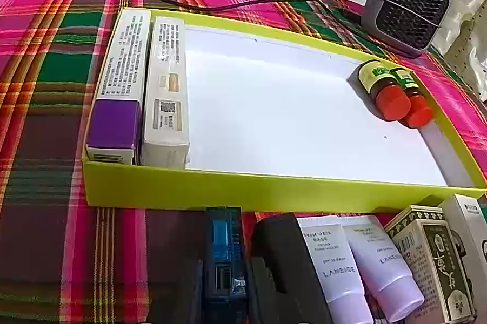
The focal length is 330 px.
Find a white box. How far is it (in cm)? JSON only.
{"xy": [480, 282], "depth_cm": 13.7}
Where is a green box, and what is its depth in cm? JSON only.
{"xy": [437, 271], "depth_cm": 14.2}
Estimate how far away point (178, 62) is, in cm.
18.2
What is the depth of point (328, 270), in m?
0.14
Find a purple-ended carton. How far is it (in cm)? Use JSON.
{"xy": [120, 93], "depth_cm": 15.1}
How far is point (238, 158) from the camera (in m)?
0.19
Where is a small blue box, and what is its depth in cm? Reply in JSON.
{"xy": [226, 266], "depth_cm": 11.8}
